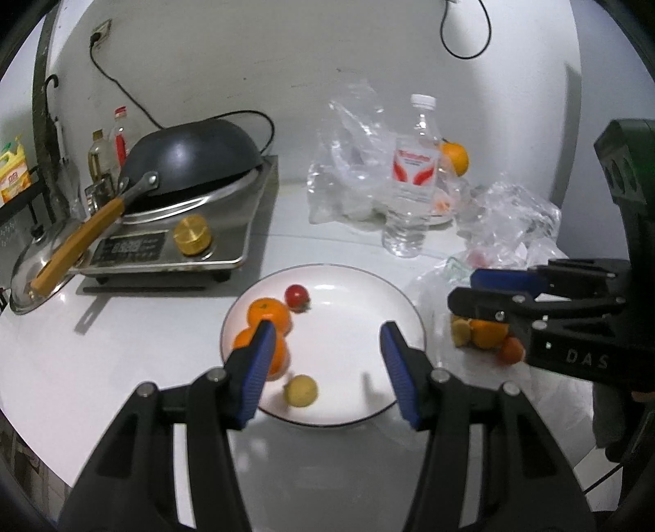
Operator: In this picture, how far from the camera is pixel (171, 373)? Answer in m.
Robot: I'd estimate 0.191 meters.
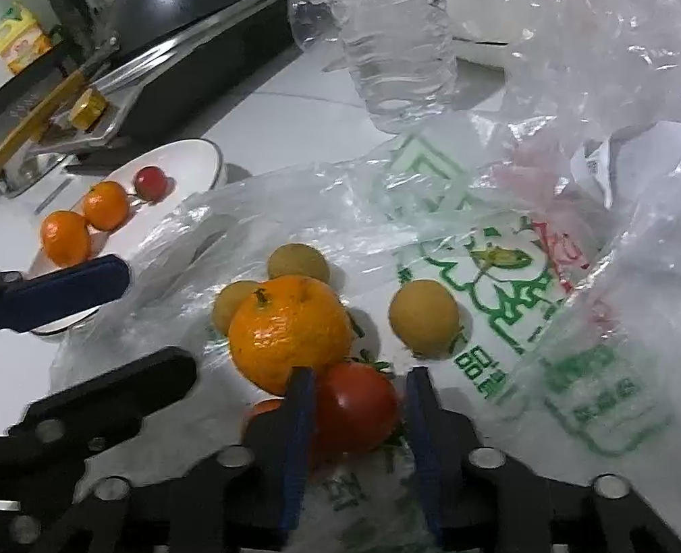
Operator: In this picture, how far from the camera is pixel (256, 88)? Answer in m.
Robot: I'd estimate 0.411 meters.
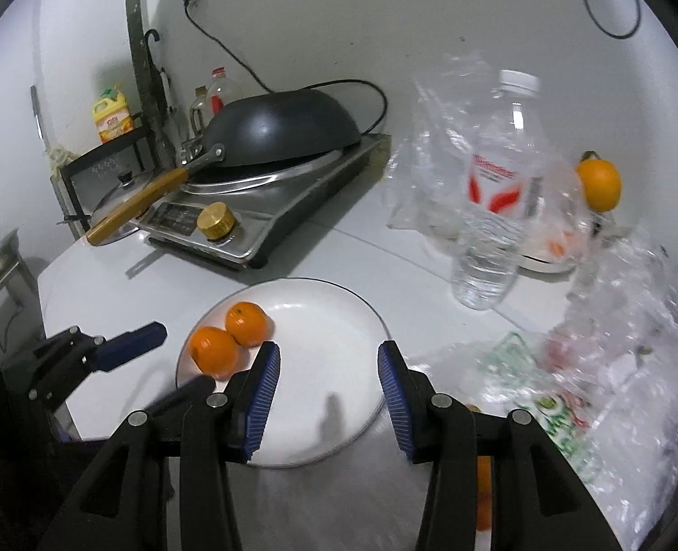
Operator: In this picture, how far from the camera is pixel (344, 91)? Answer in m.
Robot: I'd estimate 0.511 meters.
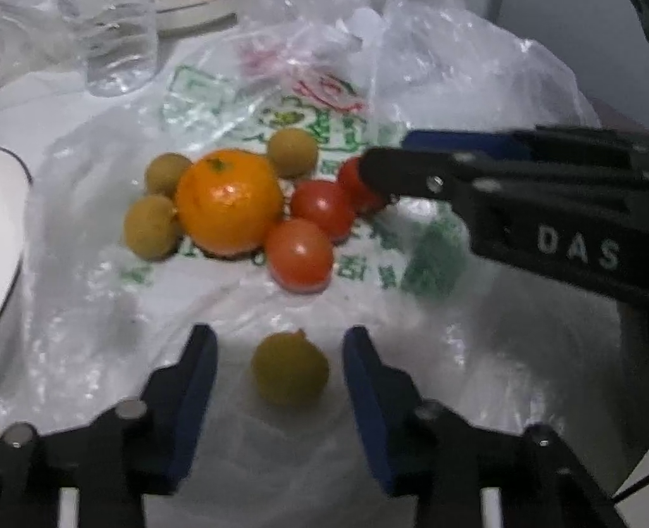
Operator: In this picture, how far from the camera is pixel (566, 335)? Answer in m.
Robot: I'd estimate 0.153 meters.
